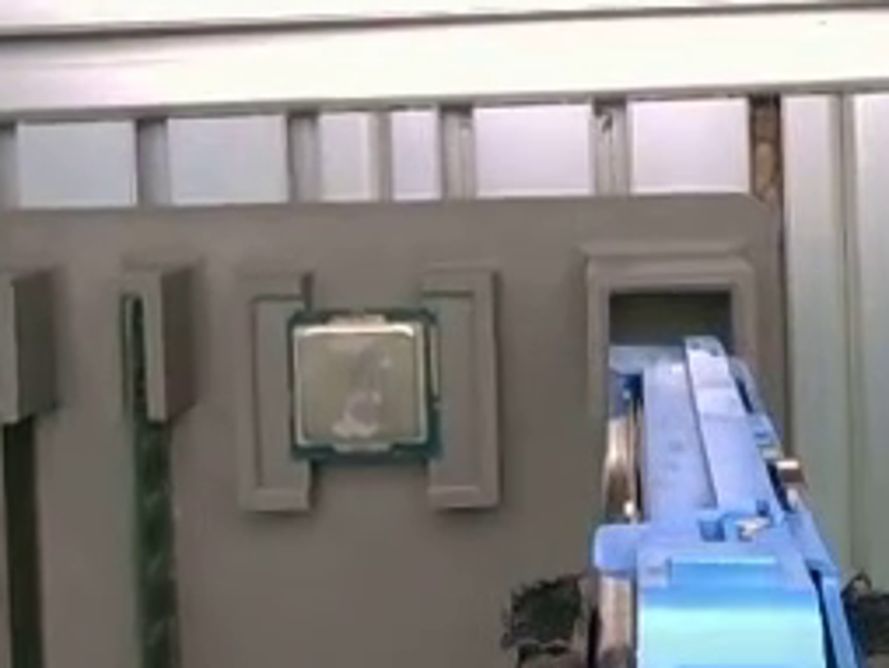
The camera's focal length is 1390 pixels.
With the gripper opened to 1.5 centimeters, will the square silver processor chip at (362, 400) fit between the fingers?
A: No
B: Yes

A

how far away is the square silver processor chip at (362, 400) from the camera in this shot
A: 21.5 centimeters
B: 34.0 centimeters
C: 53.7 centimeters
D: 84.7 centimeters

B

